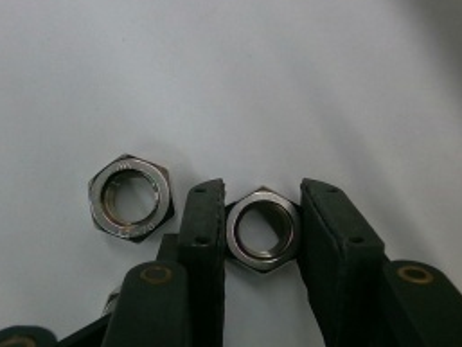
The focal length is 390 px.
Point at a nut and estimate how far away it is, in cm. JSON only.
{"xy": [128, 168], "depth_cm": 10.3}
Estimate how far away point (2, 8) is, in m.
0.113
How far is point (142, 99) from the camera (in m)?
0.114
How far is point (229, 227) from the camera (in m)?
0.090
